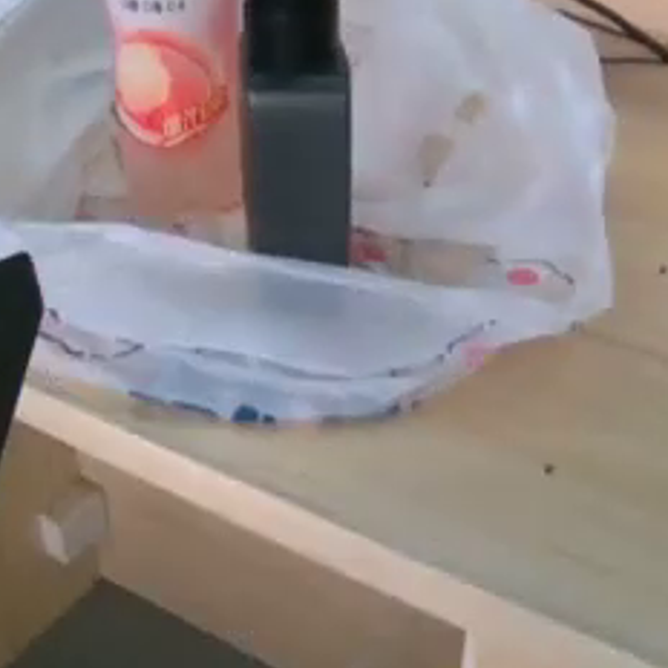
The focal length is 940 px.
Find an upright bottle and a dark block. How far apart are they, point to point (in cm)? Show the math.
Upright bottle: pixel (156, 1), depth ≈ 36.3 cm
Dark block: pixel (298, 90), depth ≈ 29.7 cm
Gap in the image plane ≈ 7.7 cm
Depth gap = 36.3 − 29.7 = 6.6 cm
Straight-line distance = √(gap in the image plane² + depth gap²) = √(7.7² + 6.6²) = 10.1 cm
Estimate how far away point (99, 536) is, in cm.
123.0
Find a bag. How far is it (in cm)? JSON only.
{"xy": [286, 274], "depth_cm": 31.0}
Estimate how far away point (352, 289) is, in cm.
30.8
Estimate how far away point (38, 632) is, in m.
1.215
